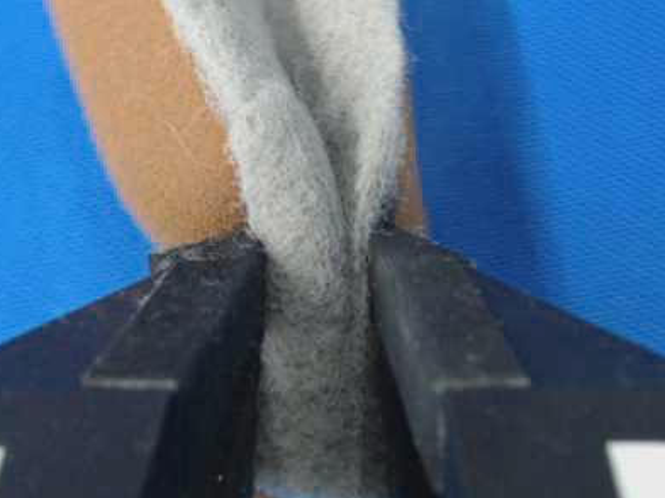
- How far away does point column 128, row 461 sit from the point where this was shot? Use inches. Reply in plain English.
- Its depth is about 3.0 inches.
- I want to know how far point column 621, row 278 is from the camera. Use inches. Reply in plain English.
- Maybe 7.6 inches.
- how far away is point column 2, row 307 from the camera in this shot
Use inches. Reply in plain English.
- Depth: 7.6 inches.
